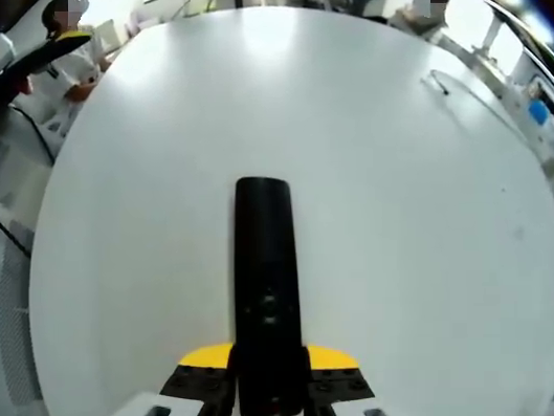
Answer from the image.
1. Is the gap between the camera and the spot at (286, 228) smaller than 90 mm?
No
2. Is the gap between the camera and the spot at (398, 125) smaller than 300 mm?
Yes
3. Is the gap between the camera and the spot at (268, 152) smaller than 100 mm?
No
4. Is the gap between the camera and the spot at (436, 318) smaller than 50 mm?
No
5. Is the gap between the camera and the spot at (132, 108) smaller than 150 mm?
No
